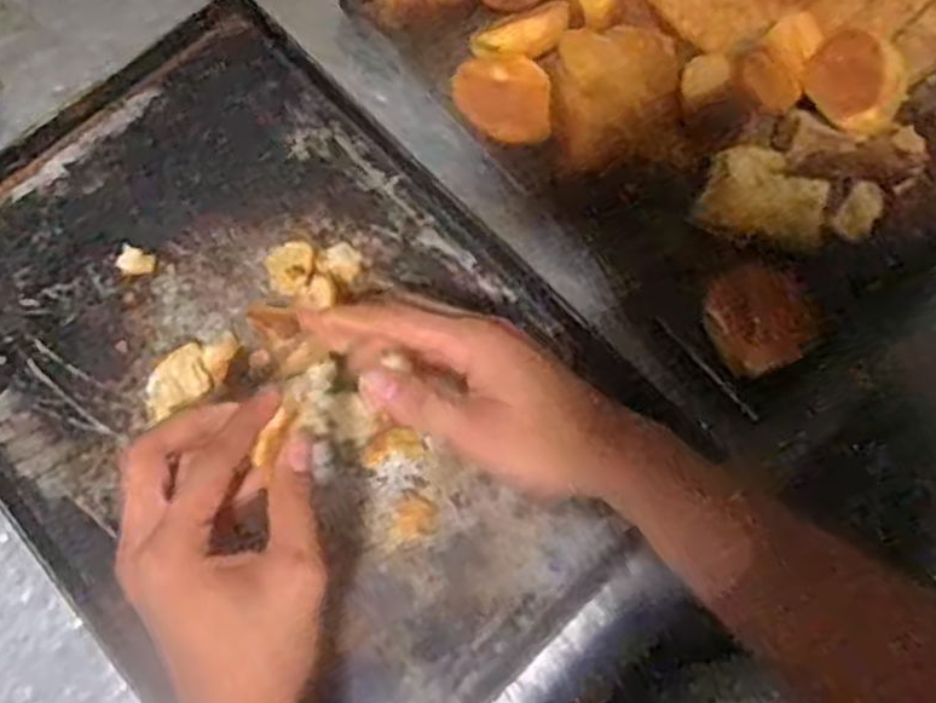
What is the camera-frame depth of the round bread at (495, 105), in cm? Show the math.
Edges: (452, 98), (553, 98)
Actual span across the line of sight: about 6.9 cm
Apparent span = 553 - 452 = 101 px
Focal length: about 970 px
Depth = focal length * actual span / apparent span = 970 * 6.9 / 101 = 66.3 cm
